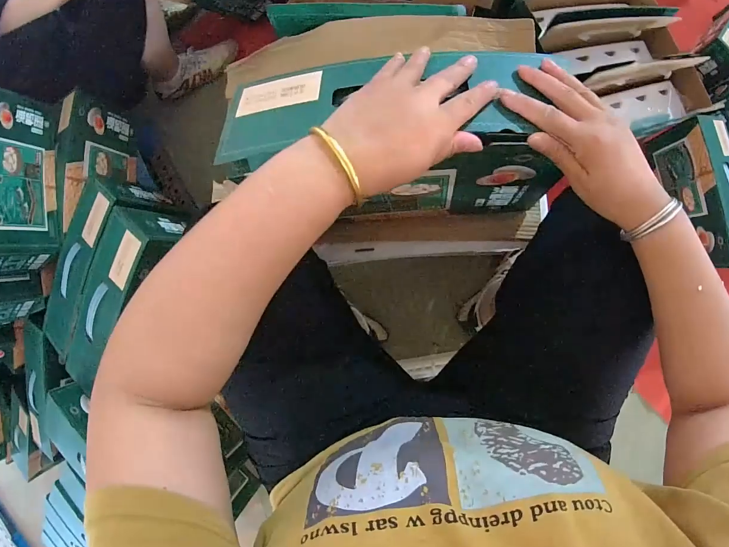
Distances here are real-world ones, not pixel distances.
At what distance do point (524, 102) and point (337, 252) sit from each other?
32.8 cm

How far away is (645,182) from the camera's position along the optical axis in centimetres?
21.4

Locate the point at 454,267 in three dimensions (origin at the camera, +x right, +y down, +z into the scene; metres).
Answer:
(0.187, -0.013, 0.748)

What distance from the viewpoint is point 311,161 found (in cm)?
22.5

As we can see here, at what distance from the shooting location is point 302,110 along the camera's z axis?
291 millimetres

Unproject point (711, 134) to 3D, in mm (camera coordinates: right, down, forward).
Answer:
(675, -307, 450)

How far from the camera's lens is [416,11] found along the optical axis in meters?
0.449

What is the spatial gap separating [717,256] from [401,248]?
646mm

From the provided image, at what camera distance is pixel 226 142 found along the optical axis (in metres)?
0.295

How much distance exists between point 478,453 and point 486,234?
337 millimetres

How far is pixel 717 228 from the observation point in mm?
478

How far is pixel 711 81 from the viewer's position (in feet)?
1.681

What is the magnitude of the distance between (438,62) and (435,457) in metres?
0.315

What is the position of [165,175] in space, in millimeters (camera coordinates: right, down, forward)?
(-504, -248, 806)

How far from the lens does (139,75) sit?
2.331ft

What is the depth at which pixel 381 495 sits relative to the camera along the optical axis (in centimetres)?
18.9

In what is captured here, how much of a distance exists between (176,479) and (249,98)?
0.309 metres

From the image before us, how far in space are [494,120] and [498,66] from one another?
100 mm
